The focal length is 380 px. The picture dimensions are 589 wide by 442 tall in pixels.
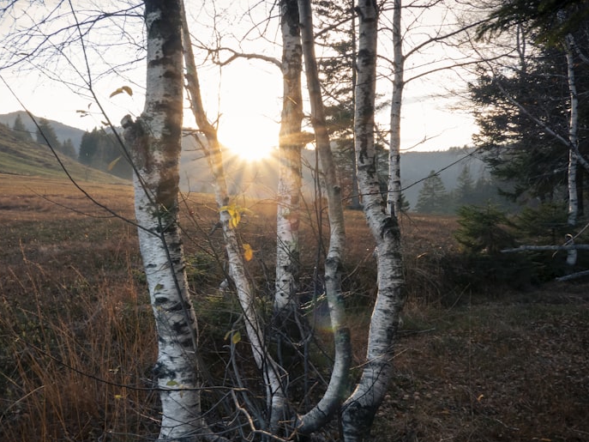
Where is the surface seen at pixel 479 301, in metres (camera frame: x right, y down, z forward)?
(3.92, 1.75, 8.72)

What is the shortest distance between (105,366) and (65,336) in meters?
0.55

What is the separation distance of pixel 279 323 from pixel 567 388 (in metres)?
3.81

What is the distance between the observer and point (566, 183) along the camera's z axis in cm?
1796

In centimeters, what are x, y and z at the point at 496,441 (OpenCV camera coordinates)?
(199, 220, 401)

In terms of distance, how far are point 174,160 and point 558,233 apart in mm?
11253

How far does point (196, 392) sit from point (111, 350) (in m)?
1.71

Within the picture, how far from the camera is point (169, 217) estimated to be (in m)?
2.38

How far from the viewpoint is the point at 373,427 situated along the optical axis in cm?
409

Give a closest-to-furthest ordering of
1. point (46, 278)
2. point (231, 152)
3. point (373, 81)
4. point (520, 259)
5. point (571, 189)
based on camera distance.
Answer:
point (373, 81) → point (231, 152) → point (46, 278) → point (520, 259) → point (571, 189)

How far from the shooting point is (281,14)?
4848mm

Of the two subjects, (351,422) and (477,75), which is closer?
(351,422)

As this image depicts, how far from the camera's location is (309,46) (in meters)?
2.31

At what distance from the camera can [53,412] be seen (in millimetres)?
3013

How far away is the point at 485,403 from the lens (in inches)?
187

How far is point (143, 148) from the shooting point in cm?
244

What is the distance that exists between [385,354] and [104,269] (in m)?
6.14

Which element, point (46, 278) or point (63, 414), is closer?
point (63, 414)

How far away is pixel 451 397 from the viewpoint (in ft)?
15.9

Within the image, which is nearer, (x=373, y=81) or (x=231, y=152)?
(x=373, y=81)

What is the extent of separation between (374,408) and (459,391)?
2865 mm

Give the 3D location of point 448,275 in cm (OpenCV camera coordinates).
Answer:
(343, 124, 910)

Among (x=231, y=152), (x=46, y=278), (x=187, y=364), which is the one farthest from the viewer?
(x=46, y=278)
